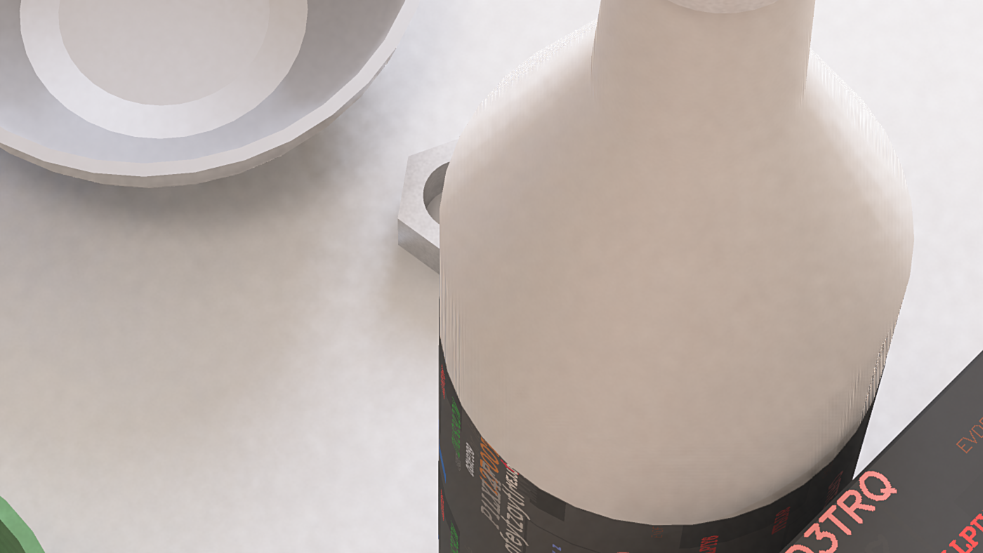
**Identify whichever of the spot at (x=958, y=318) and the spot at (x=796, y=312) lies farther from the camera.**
spot at (x=958, y=318)

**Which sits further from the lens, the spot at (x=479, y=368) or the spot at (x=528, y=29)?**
spot at (x=528, y=29)

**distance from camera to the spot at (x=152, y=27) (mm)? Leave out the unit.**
809

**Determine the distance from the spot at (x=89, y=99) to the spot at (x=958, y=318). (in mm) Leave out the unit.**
193

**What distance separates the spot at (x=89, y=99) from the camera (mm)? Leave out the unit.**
801

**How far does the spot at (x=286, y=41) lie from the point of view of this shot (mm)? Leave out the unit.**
808

